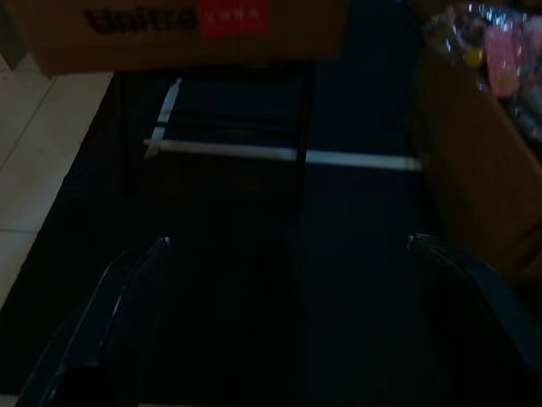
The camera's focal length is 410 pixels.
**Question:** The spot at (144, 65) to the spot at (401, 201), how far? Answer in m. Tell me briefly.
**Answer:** The real-world distance between the spot at (144, 65) and the spot at (401, 201) is approximately 0.617 meters.

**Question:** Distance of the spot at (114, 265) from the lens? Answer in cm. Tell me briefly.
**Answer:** The distance between the lens and the spot at (114, 265) is 9.7 centimeters.

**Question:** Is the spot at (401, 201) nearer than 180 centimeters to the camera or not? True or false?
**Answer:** True.

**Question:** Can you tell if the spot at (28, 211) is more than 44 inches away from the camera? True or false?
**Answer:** False.

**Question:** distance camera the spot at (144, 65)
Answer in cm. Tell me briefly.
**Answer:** The z-distance from the camera to the spot at (144, 65) is 56.1 centimeters.

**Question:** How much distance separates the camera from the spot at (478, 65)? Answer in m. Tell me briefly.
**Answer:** From the viewpoint of this photo, the spot at (478, 65) is 0.676 meters away.

